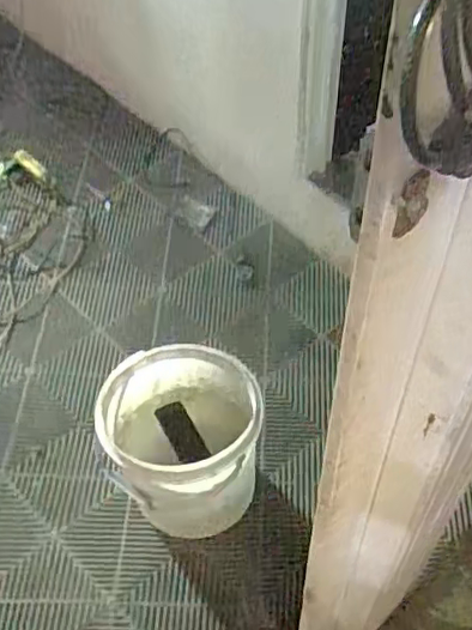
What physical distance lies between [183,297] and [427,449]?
4.467 feet

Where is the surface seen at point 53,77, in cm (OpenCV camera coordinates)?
(-54.0, -70.3, 233.2)

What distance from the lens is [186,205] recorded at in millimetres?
2134

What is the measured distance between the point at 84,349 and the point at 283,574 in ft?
2.669

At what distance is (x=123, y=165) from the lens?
2184 millimetres

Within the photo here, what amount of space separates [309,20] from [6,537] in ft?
4.212

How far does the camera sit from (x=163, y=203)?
2.150 metres

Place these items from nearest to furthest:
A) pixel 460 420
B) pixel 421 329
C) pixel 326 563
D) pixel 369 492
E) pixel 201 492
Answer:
1. pixel 421 329
2. pixel 460 420
3. pixel 369 492
4. pixel 326 563
5. pixel 201 492

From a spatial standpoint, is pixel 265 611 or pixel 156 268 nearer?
pixel 265 611

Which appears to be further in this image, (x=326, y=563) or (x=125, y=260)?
(x=125, y=260)

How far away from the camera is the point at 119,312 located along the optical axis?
1.934m

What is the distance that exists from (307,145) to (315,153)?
1.18 inches

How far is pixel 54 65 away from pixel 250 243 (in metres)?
0.870

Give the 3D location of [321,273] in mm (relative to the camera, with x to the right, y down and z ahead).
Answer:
(237, -109, 1927)

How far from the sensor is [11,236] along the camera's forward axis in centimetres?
202.7

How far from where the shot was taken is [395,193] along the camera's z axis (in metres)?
0.403

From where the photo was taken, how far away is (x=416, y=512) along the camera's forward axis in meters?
0.775

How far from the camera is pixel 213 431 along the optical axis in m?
1.553

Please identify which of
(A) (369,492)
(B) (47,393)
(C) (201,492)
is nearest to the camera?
(A) (369,492)

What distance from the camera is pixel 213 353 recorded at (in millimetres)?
1413

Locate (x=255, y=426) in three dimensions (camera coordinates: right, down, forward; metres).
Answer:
(0.036, 0.206, 1.265)

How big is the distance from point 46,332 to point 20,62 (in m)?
0.968

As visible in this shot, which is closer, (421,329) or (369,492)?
(421,329)
